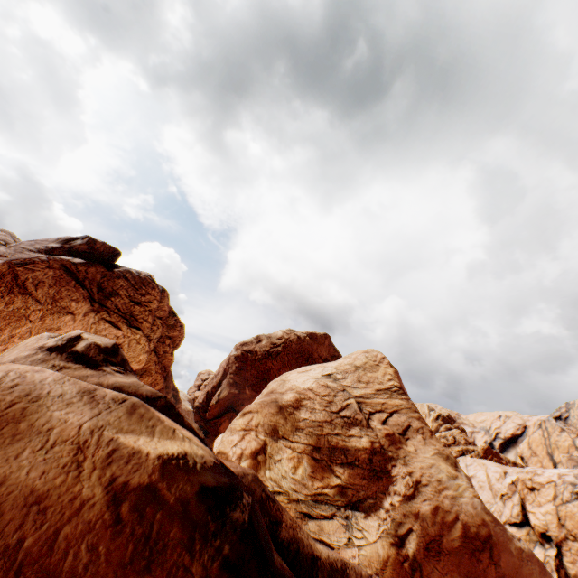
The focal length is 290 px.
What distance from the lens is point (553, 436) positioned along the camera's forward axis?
71.1 m

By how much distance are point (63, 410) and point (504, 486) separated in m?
61.0

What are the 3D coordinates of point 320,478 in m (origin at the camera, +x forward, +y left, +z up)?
(24.62, -2.65, -16.12)

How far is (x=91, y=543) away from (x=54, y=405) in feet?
5.23

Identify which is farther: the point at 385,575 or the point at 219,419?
the point at 219,419

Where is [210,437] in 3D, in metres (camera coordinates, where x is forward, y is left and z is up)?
(50.47, 13.64, -25.94)

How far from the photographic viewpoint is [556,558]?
32094mm

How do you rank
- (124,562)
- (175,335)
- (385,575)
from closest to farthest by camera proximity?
(124,562), (385,575), (175,335)

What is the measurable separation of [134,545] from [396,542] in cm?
2610

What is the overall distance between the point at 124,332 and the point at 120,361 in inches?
826

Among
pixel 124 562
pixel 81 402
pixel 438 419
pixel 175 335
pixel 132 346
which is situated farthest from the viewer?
pixel 438 419

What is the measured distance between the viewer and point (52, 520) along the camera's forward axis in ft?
7.91

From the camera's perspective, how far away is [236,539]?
108 inches

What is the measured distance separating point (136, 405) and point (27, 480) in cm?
125

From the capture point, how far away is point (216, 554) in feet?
8.54

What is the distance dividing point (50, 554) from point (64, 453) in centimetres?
83

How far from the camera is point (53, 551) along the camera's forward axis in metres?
2.27

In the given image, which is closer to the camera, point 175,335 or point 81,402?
point 81,402

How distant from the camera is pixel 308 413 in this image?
1123 inches

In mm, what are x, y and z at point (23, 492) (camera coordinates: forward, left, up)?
(2492, 2286, -1756)

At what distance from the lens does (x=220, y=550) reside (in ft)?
8.65

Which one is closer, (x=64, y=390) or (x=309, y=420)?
(x=64, y=390)

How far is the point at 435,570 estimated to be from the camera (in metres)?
20.0
